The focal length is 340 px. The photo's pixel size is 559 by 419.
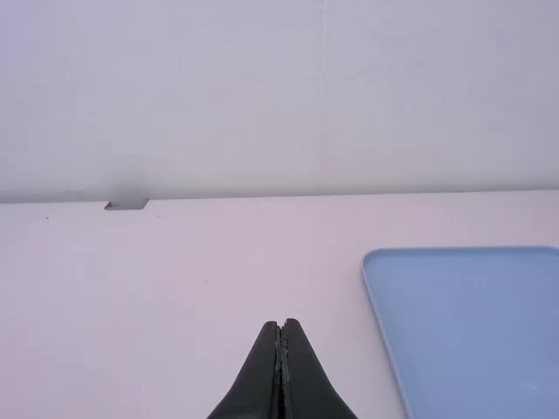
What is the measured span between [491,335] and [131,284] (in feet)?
1.261

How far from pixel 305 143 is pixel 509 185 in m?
0.370

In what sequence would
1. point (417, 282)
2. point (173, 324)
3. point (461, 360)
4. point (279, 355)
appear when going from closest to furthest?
1. point (279, 355)
2. point (461, 360)
3. point (173, 324)
4. point (417, 282)

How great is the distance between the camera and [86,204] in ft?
1.831

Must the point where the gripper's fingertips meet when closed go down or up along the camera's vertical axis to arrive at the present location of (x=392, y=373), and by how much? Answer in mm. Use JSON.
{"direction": "down", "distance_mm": 105}

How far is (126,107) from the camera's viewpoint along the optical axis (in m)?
0.523

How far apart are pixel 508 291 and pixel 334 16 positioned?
40.9 cm

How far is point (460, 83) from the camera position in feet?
1.672

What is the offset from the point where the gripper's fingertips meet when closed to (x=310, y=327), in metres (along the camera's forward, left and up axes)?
(0.246, -0.029, -0.079)

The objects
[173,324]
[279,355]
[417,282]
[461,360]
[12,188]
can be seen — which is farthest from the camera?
[12,188]

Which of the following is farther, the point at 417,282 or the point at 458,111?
the point at 458,111

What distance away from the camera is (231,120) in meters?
0.535

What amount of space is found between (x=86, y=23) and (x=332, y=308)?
49.5 centimetres

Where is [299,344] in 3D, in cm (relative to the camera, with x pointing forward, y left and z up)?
(7.7, -0.4, -2.9)

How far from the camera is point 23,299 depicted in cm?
37.5

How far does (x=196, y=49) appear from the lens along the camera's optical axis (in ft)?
1.585

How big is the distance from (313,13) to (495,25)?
25.6cm

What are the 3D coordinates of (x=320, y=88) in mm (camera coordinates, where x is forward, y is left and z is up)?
(513, -59, 188)

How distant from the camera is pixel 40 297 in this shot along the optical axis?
14.93 inches

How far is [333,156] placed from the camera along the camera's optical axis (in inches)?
22.33

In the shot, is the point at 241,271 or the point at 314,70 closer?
the point at 241,271

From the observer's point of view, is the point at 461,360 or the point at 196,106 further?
the point at 196,106

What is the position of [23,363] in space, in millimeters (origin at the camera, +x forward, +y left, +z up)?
(308, 234, -136)

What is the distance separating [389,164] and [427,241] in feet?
0.540

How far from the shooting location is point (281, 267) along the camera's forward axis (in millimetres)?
420

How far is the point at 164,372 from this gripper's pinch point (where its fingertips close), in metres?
0.252

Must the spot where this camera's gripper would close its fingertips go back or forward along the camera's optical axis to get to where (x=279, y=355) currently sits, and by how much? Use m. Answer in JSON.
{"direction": "back", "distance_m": 0.019}
